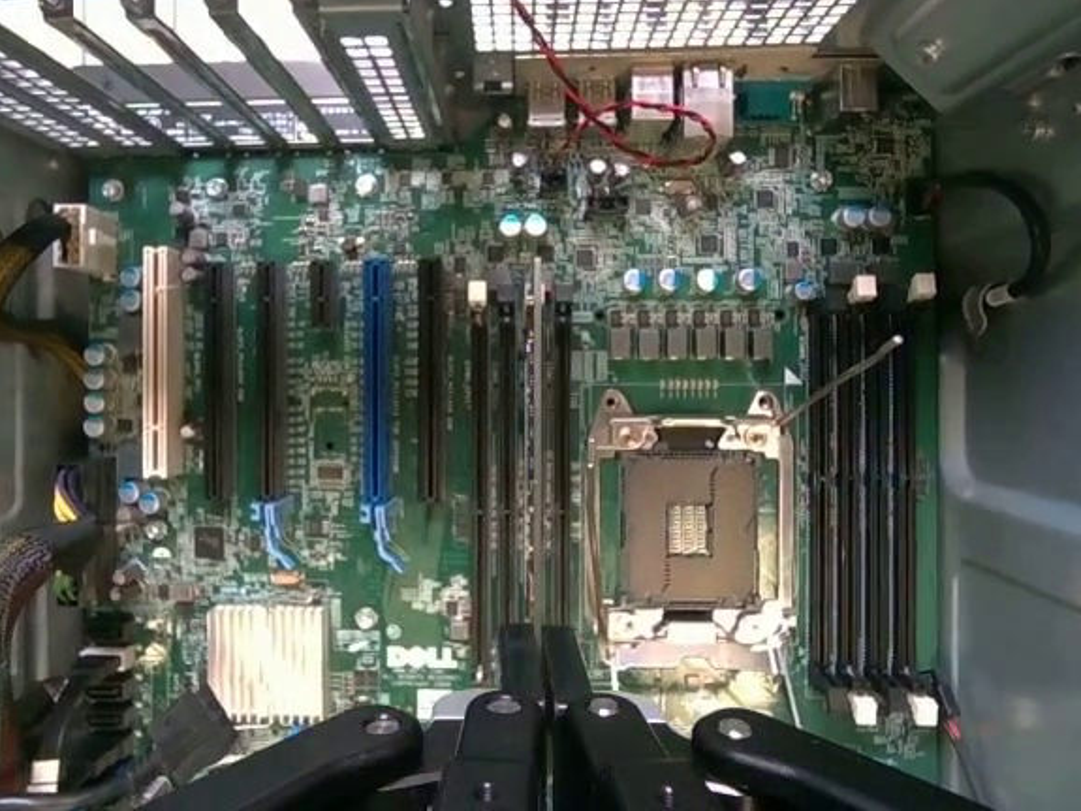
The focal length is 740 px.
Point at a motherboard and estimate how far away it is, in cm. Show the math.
Position in the image: (418, 401)
Endpoints: (91, 439), (935, 439)
Span in the image = 935 - 91 = 844 px
Physical span: about 32.1 cm
Depth = focal length * physical span / span in the image = 740 * 32.1 / 844 = 28.1 cm
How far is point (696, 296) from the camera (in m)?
0.277
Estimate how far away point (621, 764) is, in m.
0.084
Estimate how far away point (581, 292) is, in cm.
28.0
